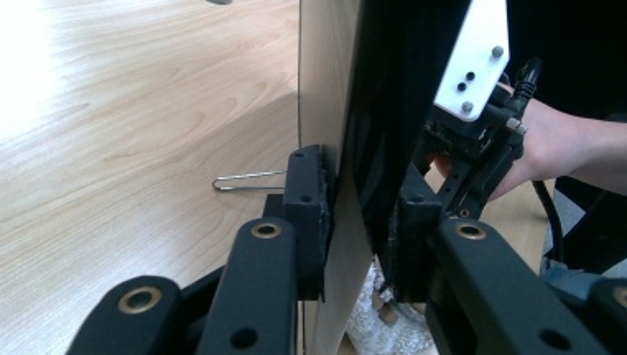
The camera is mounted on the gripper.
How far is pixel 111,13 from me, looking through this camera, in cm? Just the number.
37.7
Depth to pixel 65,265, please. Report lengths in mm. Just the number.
219
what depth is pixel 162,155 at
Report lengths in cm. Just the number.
29.2
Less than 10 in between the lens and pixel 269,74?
No.
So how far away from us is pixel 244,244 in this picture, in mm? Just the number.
72
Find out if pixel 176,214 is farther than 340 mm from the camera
No.
